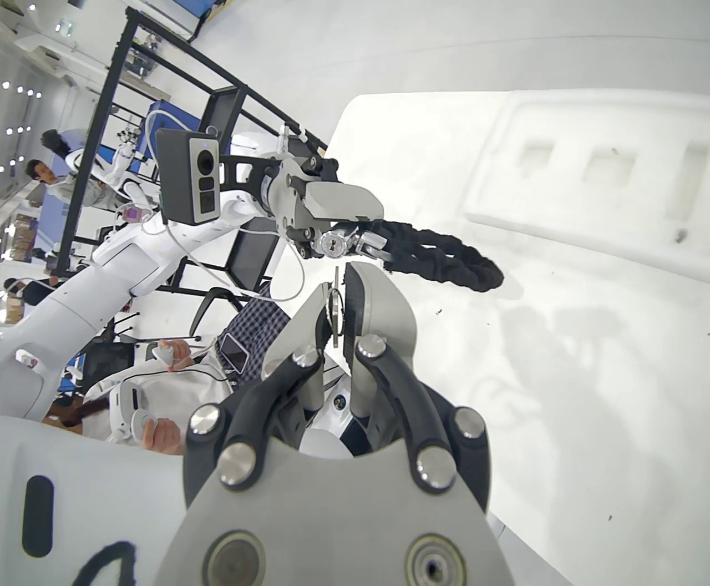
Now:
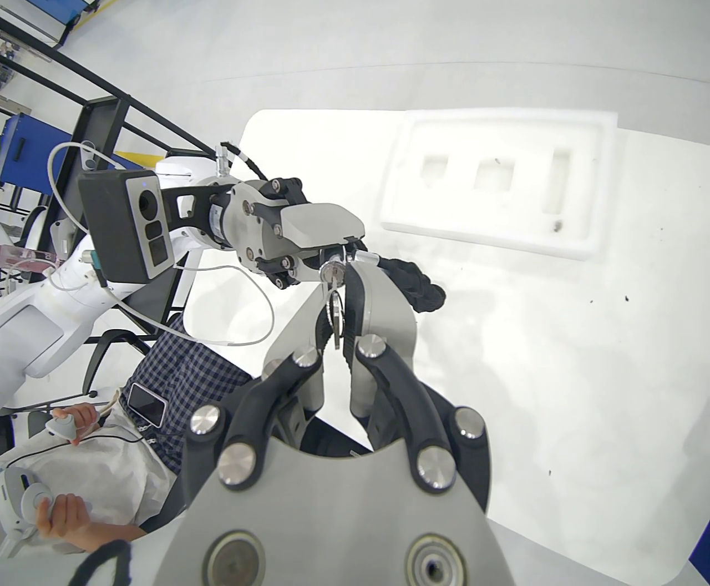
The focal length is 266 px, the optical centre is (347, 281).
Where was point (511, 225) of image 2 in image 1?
[622, 228]
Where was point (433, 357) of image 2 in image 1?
[501, 363]
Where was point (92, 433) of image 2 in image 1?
[189, 366]
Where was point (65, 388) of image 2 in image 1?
[177, 329]
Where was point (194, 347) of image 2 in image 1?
[276, 312]
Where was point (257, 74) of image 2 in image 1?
[362, 60]
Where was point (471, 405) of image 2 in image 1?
[535, 425]
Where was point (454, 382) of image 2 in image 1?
[521, 395]
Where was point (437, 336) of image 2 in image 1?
[510, 342]
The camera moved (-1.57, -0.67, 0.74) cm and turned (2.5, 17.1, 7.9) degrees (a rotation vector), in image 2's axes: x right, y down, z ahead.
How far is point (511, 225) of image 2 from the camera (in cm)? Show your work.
Match in image 1: (622, 228)
Lens distortion: too large to triangulate
Depth: about 37.7 cm
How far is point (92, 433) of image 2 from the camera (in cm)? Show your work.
Match in image 1: (189, 366)
Lens distortion: too large to triangulate
Depth: about 64.0 cm
